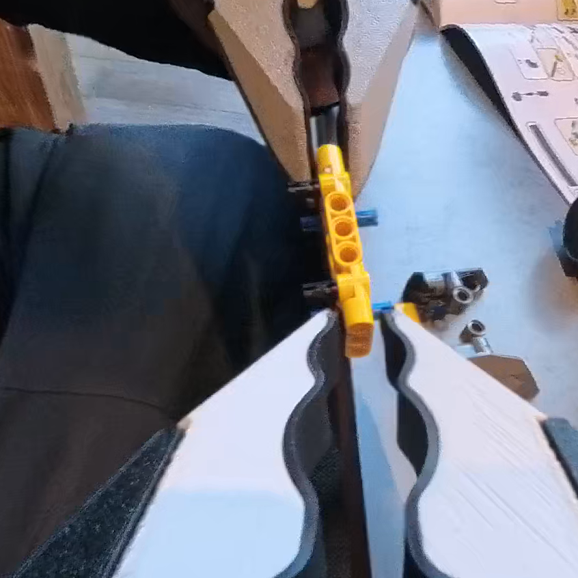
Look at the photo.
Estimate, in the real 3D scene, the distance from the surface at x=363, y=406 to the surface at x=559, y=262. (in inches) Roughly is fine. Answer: 5
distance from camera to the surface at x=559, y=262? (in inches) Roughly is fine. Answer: 10
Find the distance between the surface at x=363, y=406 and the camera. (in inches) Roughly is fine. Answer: 7
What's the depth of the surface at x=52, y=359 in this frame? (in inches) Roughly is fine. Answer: 12
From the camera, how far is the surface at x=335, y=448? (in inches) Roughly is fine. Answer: 8
